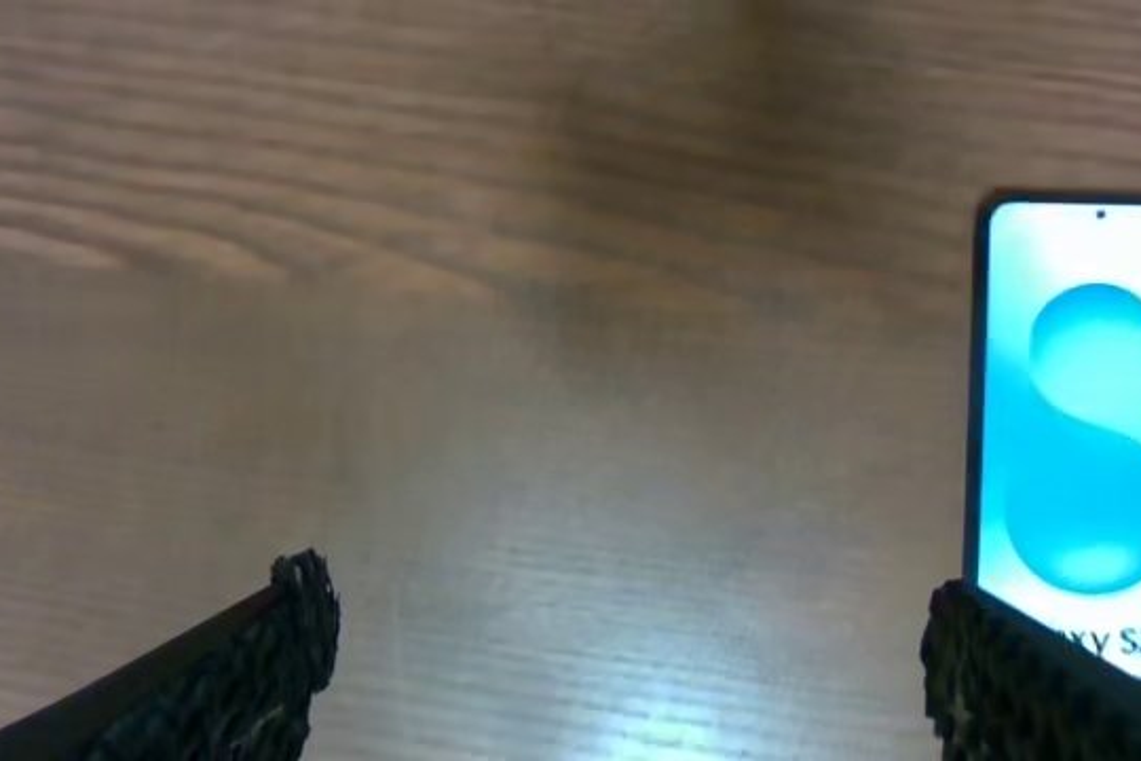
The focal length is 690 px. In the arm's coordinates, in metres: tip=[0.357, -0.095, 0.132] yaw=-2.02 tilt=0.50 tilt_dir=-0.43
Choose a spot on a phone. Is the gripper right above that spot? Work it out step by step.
Phone: at (1091, 444)
Spot straight below the gripper: (629, 496)
Offset right in the image ≈ 0.153 m
Offset up in the image ≈ 0.019 m
Image right, in the arm's axes = (cos(yaw), sin(yaw)) = (cos(-2.02), sin(-2.02)) = (-0.434, -0.901)
Image up, in the arm's axes = (-sin(yaw), cos(yaw)) = (0.901, -0.434)
Move = offset right × image right + offset up × image up = 0.153 × (-0.434, -0.901) + 0.019 × (0.901, -0.434) = (-0.049, -0.146) m
Target = tip + move = (0.357, -0.095) + (-0.049, -0.146) = (0.308, -0.241) m
Length of the move = √((-0.049)² + (-0.146)²) = 0.154 m
Lined up (within 0.02 m)? 0.154 ≥ 0.02, so no
